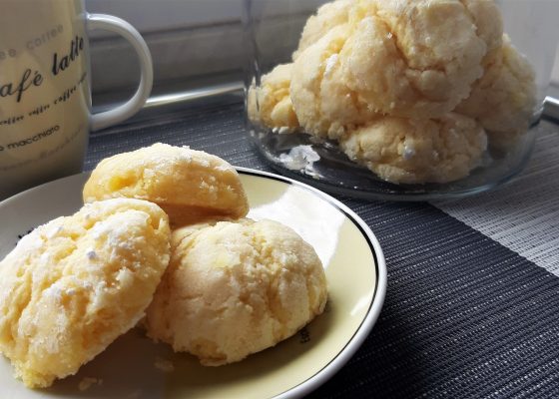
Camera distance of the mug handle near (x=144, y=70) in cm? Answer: 45.3
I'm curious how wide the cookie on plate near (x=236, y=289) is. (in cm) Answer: 6.6
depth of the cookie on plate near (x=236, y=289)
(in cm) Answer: 33.6
